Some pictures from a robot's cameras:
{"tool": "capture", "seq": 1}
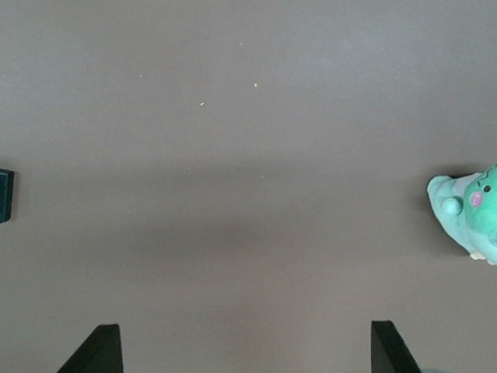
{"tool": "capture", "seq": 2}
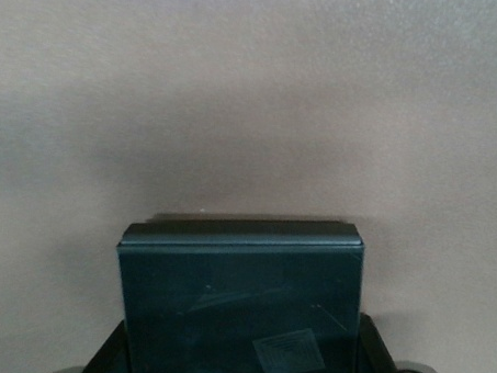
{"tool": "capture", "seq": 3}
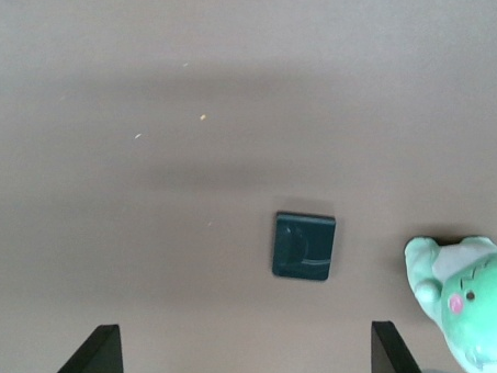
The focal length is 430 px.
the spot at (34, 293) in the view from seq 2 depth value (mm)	153
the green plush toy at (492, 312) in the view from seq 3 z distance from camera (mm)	347
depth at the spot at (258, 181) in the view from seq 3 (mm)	513
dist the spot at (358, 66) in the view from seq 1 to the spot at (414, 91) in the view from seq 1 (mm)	86
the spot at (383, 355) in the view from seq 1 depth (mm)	132
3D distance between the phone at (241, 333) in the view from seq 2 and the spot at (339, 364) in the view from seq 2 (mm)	32
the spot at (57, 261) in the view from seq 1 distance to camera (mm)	706
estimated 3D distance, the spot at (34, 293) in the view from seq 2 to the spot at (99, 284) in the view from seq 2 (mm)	24
